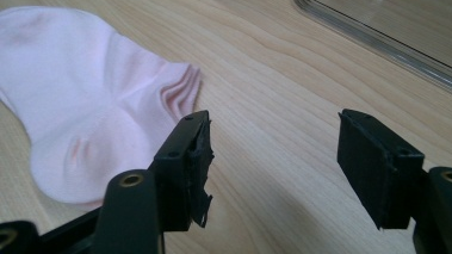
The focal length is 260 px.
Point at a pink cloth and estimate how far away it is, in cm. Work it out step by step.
Location: (99, 97)
Endpoints: (34, 181), (113, 28)
Size in pixels = √((113 − 34)² + (181 − 28)²) = 172 px
True size ≈ 11.3 cm
Distance from the camera = focal length × true size / size in pixels = 260 × 11.3 / 172 = 17.1 cm
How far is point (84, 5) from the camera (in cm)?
22.2
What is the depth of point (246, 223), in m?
0.123
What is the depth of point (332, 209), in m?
0.127
